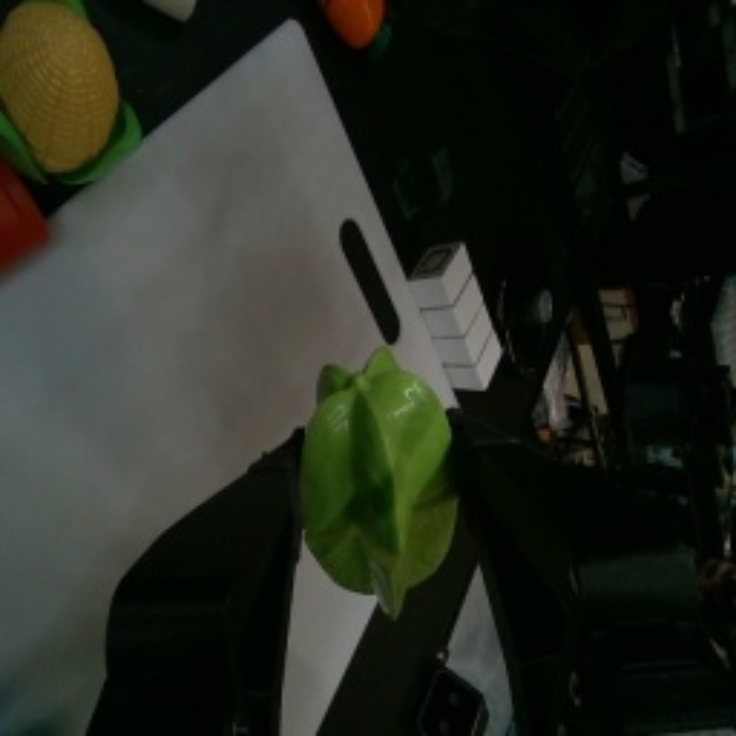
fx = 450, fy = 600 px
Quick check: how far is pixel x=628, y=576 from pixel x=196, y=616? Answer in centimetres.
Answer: 6.9
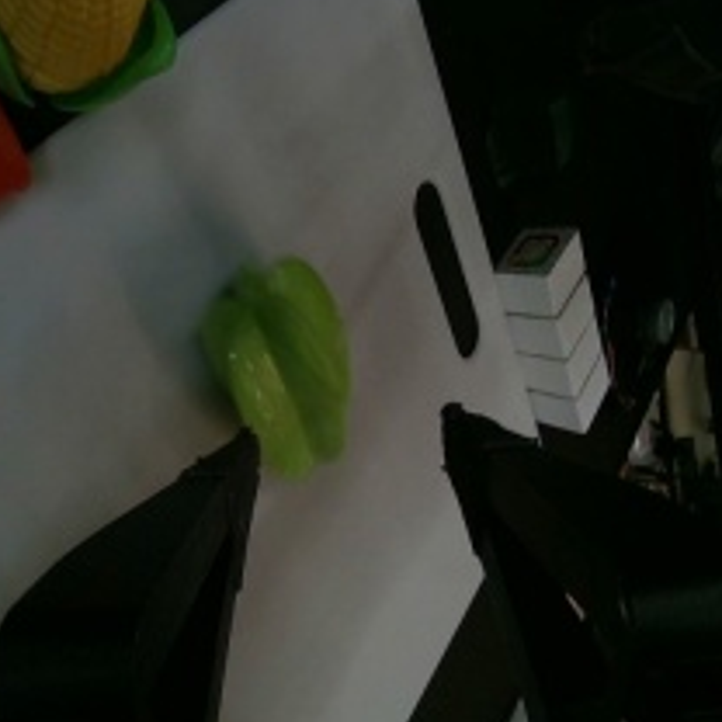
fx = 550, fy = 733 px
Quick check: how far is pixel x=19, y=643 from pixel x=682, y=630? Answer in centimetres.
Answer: 8.7
